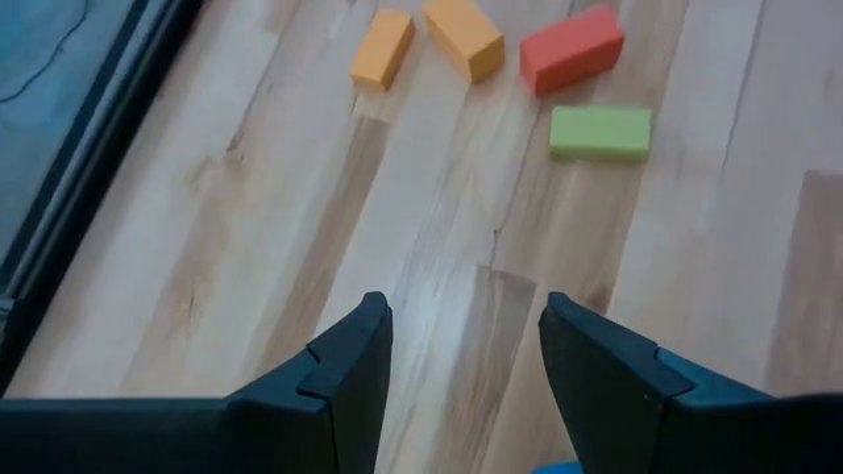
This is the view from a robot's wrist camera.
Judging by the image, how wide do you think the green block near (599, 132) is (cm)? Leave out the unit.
3.4
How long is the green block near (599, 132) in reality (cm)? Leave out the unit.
6.2
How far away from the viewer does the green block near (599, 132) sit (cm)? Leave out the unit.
27.2
